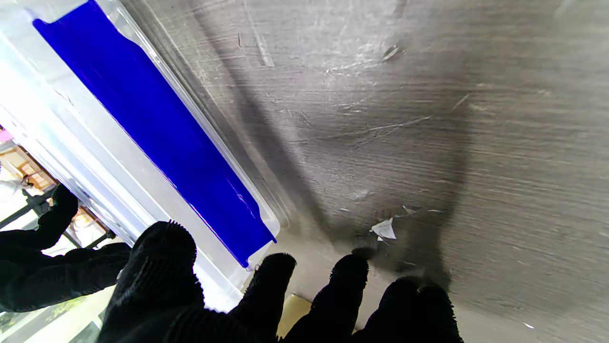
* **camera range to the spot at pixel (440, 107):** 80 millimeters
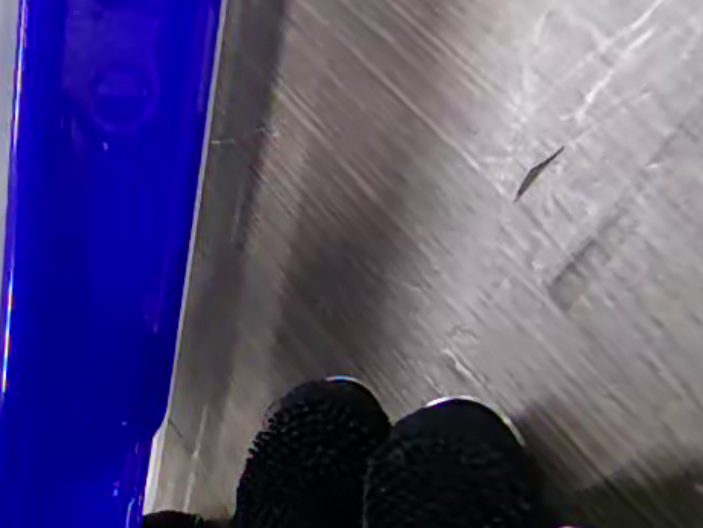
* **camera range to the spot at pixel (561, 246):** 110 millimeters
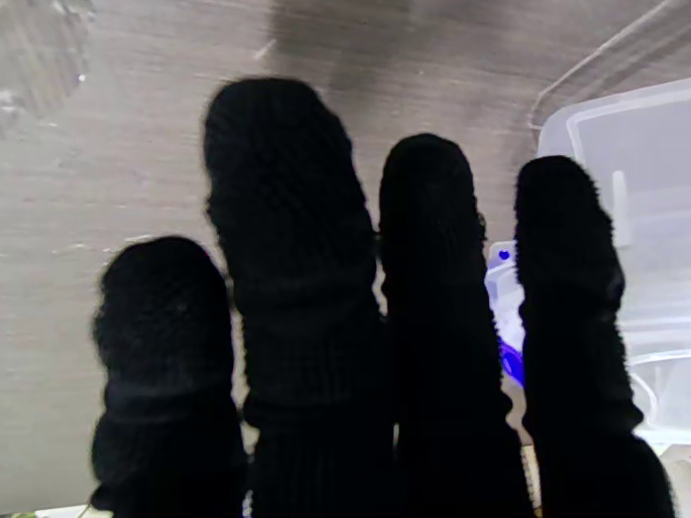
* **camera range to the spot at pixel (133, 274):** 99 millimeters
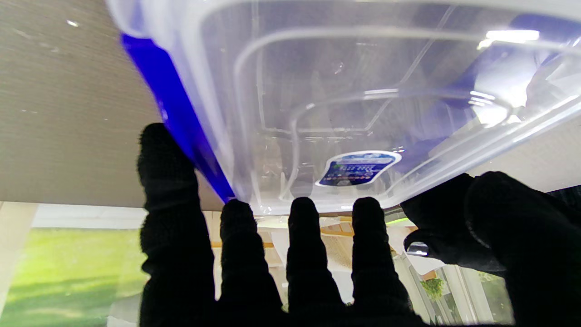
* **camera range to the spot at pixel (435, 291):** 805 millimeters
